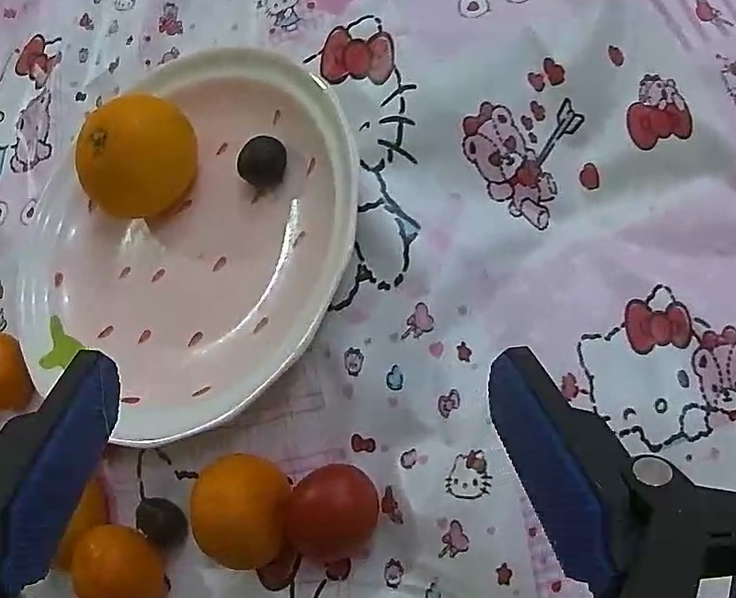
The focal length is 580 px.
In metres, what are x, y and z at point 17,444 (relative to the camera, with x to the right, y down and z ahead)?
(-0.054, 0.025, 0.077)

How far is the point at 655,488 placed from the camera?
7.5 centimetres

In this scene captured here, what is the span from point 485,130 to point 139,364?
0.189m

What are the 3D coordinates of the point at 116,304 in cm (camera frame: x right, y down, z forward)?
(-12.9, 0.6, 27.8)

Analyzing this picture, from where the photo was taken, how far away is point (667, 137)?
19.5 centimetres

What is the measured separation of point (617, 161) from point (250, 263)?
163 mm

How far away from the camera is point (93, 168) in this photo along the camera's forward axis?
0.249 m

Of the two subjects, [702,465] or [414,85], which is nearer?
[702,465]

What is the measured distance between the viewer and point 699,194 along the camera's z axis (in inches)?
7.39

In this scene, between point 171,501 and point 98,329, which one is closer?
point 171,501

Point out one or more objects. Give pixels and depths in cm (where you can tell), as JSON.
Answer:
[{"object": "red tomato", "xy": [331, 510], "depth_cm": 18.8}, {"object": "pale pink oval plate", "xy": [288, 321]}, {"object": "dark grape", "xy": [263, 159], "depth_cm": 25.3}, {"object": "cartoon-print tablecloth", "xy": [652, 50], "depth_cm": 19.9}]

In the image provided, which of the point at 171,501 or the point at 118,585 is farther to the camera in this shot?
the point at 171,501

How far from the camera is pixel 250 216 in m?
0.262

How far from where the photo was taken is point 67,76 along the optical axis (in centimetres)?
32.9

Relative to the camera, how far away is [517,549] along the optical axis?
0.171 metres

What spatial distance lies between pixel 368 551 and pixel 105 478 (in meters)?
0.138

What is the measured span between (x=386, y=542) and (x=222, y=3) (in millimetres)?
295

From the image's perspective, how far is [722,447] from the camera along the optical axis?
0.158m
